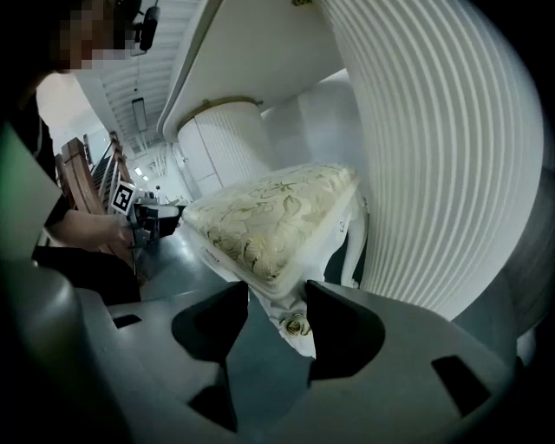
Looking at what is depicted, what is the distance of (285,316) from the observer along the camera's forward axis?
0.085m

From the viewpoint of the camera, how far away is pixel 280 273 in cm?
7.8

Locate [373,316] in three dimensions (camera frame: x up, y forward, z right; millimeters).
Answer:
(-42, 41, 41)

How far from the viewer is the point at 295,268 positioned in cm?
8.4

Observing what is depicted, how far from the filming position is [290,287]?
0.081 m

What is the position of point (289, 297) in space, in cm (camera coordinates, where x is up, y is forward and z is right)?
(-5.4, 8.2, 0.8)

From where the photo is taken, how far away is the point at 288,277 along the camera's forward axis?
0.080m

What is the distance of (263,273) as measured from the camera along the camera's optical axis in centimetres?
7.7

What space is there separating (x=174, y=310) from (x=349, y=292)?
8.6 centimetres

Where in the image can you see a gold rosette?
[295,325]

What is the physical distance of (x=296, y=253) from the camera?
8.7cm

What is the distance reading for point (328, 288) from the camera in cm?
6.9
